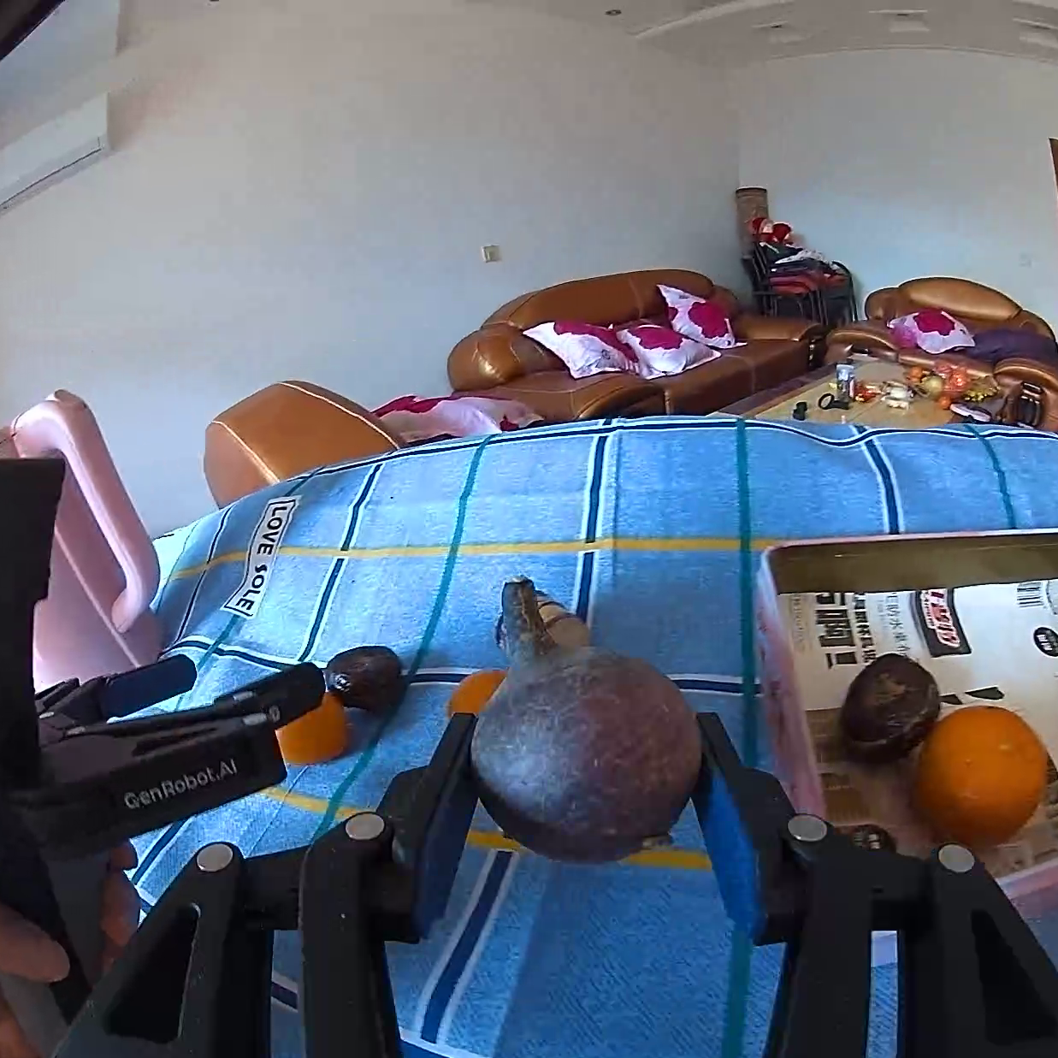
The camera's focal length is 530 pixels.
Express, in the camera's frame, the shift needed to bring the pink box at (780,684) to the location of the dull brown pomegranate at (586,760): left/right, up/down, forward/back. Measure in inches. Count right and up and forward as positive. Return JSON.
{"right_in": -2.4, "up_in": 0.0, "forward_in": -2.6}
Express, in the camera's frame, the shift needed to bring the dark fruit at (889,705) to the location of the pink box at (780,684): left/right, up/down, forward/back. Measure in inches. Positive means right and up and forward. Return JSON.
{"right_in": -1.6, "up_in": 0.3, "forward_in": 0.2}
Is the dull brown pomegranate wider than 1 inch across? Return JSON.
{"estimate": true}
